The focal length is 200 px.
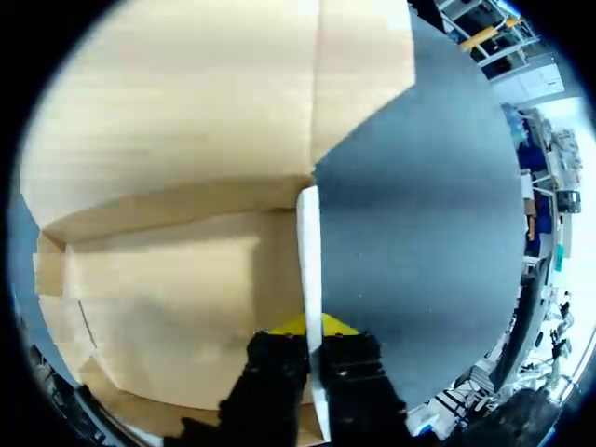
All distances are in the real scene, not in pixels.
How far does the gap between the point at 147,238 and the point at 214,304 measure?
0.056m

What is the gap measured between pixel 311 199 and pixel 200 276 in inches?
2.85

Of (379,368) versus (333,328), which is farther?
(333,328)

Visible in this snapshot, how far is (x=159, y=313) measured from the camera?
0.283 ft

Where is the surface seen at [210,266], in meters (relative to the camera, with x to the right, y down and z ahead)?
(-0.054, 0.015, 0.094)

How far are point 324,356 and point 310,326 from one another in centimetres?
1.4

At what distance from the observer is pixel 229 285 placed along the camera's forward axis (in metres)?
0.096

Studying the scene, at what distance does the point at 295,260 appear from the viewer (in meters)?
0.104

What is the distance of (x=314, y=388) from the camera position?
0.074 m

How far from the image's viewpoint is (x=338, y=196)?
0.108 meters

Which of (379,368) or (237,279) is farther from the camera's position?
(237,279)

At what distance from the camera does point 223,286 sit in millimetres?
95

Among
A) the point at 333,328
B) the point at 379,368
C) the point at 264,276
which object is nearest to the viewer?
the point at 379,368

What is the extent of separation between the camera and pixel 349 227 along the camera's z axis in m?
0.110

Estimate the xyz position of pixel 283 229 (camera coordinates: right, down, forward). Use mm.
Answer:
(-15, -5, 102)

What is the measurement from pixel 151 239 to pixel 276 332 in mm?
87

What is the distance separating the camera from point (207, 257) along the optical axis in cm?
9.3

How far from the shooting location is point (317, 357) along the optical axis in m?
0.073

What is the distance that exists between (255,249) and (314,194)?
4.7 cm

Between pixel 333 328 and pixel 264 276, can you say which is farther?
pixel 264 276

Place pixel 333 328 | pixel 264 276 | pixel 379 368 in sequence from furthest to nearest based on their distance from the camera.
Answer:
pixel 264 276 → pixel 333 328 → pixel 379 368

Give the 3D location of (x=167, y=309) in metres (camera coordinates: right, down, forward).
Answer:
(-0.086, 0.042, 0.088)
